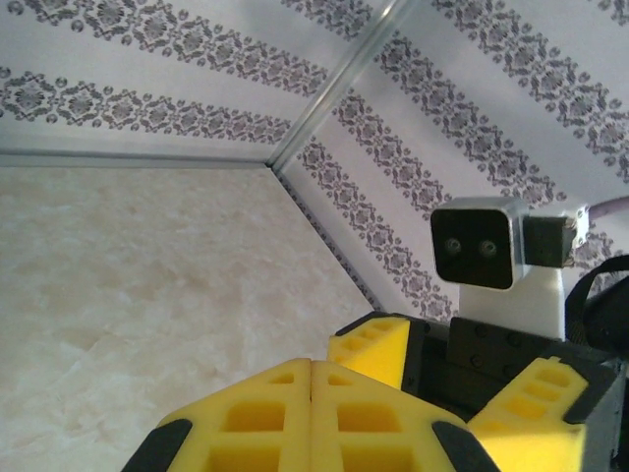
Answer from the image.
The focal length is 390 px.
**Looking at this photo, would you say point (x=384, y=376) is nearer to the camera than point (x=288, y=289)? Yes or no?**
Yes

**Looking at this photo, would you say point (x=105, y=336) is nearer to the camera than point (x=569, y=216)? Yes or no?**
No

**Looking at this photo, would you say point (x=526, y=216) is nearer to the camera than point (x=288, y=33)? Yes or no?**
Yes

**How far from the camera would you say point (x=202, y=330) is (cm)?**
Approx. 49.4 centimetres

**need distance point (x=288, y=289) to point (x=288, y=33)
(in cm)**
Approx. 42.7 centimetres

**Quick check: how far is point (x=569, y=216) from point (x=526, y=216) (cm)?**
Approx. 1.9 centimetres

